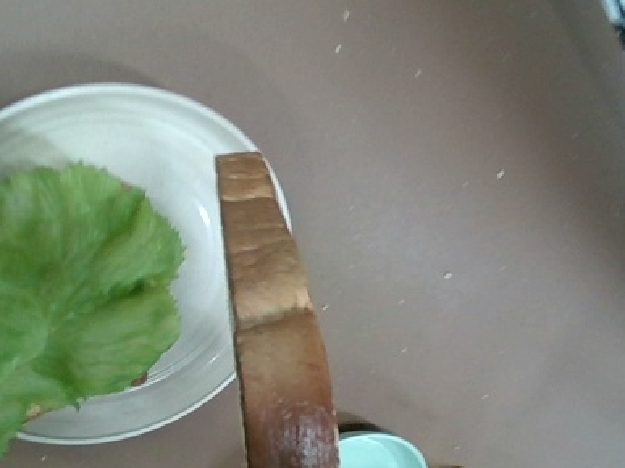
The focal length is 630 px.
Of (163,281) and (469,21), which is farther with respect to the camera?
(469,21)

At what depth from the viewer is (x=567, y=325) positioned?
0.614m

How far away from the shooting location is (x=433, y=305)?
1.641 feet

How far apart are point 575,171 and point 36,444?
46.1 cm

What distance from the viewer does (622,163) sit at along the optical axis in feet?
1.865

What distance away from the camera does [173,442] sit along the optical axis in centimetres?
41.4

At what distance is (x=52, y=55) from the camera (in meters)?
0.303

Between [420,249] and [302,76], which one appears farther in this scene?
[420,249]

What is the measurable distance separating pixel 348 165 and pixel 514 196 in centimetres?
17.0

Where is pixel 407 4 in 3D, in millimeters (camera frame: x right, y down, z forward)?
(59, -141, 393)

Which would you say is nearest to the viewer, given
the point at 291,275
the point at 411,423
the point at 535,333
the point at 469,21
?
the point at 291,275

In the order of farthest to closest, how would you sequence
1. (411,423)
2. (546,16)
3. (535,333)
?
(535,333), (411,423), (546,16)

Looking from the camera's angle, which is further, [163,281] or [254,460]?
[163,281]

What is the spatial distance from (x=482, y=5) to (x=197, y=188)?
0.229m

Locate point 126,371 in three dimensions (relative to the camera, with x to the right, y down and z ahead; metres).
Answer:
(-0.094, 0.070, 0.317)

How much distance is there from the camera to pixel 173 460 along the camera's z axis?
1.374 ft

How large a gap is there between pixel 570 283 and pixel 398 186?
255mm

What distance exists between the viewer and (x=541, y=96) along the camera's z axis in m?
0.482

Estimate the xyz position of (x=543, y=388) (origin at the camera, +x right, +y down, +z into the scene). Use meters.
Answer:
(0.240, 0.160, 0.632)

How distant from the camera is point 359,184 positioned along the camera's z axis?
0.421 metres

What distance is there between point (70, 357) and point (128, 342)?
2.8cm

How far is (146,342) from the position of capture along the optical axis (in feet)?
1.049

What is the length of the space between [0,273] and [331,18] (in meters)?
0.225
